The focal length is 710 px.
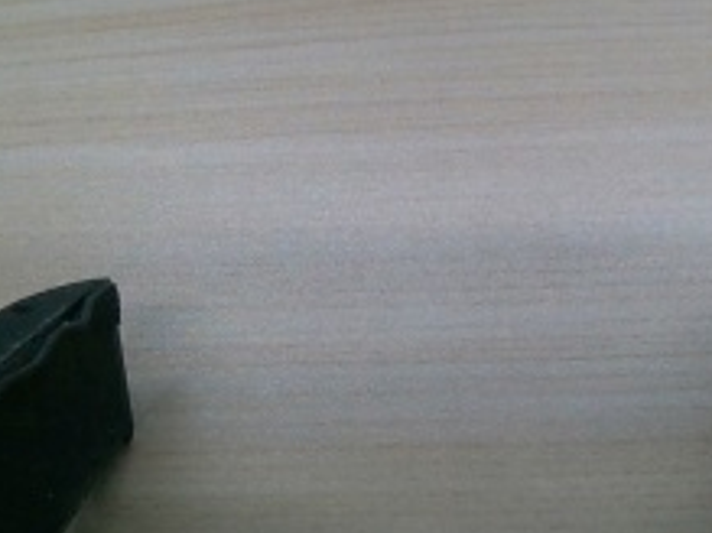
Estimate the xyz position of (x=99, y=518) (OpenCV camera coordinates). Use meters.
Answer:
(-0.032, 0.032, 0.091)

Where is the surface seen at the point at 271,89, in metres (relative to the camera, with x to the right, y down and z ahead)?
(-0.015, -0.032, 0.127)

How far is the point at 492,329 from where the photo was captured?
105 mm

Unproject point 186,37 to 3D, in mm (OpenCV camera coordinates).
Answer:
(-31, -42, 134)

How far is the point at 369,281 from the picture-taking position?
110 mm

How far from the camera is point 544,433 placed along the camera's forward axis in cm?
9.7

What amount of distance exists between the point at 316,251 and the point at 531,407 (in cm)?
4.0

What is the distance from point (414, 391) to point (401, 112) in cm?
5.0

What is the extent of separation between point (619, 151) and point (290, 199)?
0.056 m

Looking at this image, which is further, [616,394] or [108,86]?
[108,86]

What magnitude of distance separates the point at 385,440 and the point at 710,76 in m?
0.087

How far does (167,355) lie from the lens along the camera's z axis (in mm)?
107

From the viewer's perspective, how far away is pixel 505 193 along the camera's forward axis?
115 millimetres

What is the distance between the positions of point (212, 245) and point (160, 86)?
3.4 centimetres

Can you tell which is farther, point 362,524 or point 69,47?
point 69,47

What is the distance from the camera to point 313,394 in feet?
0.336

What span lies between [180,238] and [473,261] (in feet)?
0.154

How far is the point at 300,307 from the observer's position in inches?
4.28

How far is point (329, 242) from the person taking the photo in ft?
0.367

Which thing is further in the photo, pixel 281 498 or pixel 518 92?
pixel 518 92

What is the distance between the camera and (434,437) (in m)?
0.098
